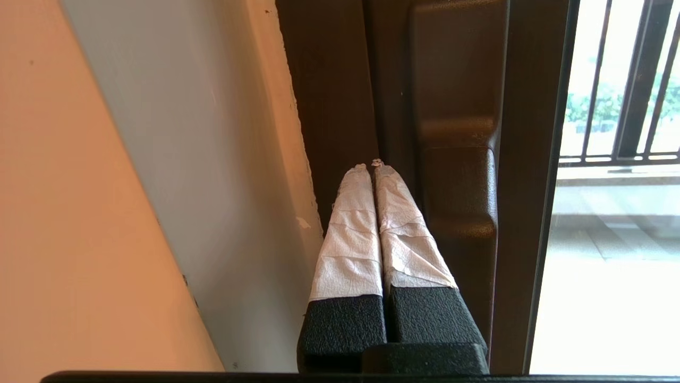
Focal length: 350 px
i need the depth for point <630, 238>
[m] 1.62
i need the depth for point <563, 315>
[m] 1.34
i need the depth for point <598, 167>
[m] 1.71
i need the depth for point <561, 249>
[m] 1.64
i need the depth for point <646, 64>
[m] 1.47
